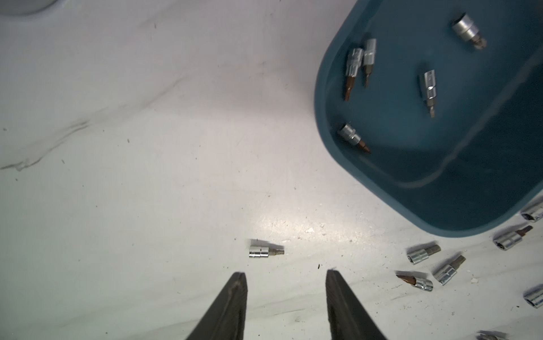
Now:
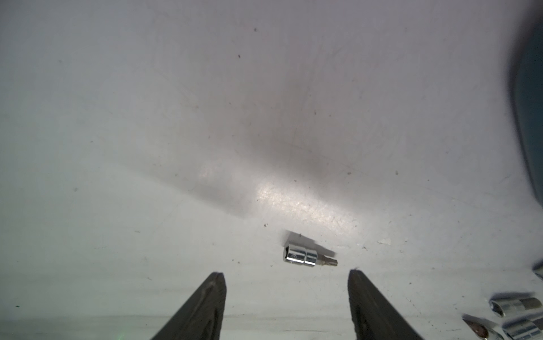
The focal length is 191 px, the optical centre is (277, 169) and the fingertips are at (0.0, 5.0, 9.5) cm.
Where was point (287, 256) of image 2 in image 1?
[249, 254]
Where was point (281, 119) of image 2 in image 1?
[223, 179]
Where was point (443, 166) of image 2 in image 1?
[319, 177]
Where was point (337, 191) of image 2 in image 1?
[267, 207]
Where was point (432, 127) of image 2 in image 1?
[301, 160]
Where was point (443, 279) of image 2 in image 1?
[362, 247]
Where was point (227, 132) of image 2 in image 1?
[200, 193]
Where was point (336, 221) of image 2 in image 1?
[274, 225]
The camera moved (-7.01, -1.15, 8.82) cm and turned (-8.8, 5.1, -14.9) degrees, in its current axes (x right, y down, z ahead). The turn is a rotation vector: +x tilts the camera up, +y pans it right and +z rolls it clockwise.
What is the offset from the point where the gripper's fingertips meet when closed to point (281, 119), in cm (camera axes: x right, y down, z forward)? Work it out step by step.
Same point in image 1: (223, 179)
Lens distortion: small
Corrected for the turn = (223, 179) rotated by (8.8, -5.1, 14.9) degrees = (207, 133)
Parallax in x = 207 - 281 = -74 px
Pixels from centre = 207 - 277 = -70 px
Depth = (focal length * move right - pixels from centre * move ahead) / parallax = (191 * (-7.01) - (-70) * 8.82) / (-74) = (-1338.91 - (-617.4)) / (-74) = -721.51 / (-74) = 9.8 cm
Right of the camera ~ 0.2 cm
Down from the camera ~ -2.4 cm
Offset = (right, down, depth) - fingertips = (0.2, -2.4, 9.8) - (0.0, 5.0, 9.5) = (0.2, -7.4, 0.3) cm
Is that point where the fingertips would close? no
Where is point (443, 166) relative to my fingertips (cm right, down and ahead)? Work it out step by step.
Same point in image 1: (319, 177)
Lens distortion: small
Corrected for the turn = (319, 177) rotated by (8.8, -5.1, 14.9) degrees = (302, 156)
Parallax in x = 302 - 443 = -141 px
Pixels from centre = 302 - 277 = 25 px
Depth = (focal length * move right - pixels from centre * move ahead) / parallax = (191 * (-7.01) - 25 * 8.82) / (-141) = (-1338.91 - 220.5) / (-141) = -1559.41 / (-141) = 11.1 cm
Right of the camera = (x - centre x) * depth / focal length = (443 - 277) * 11.1 / 191 = 9.6 cm
Down from the camera = (y - centre y) * depth / focal length = (166 - 169) * 11.1 / 191 = -0.2 cm
Offset = (right, down, depth) - fingertips = (9.6, -0.2, 11.1) - (0.0, 5.0, 9.5) = (9.6, -5.2, 1.6) cm
Is that point where the fingertips would close? no
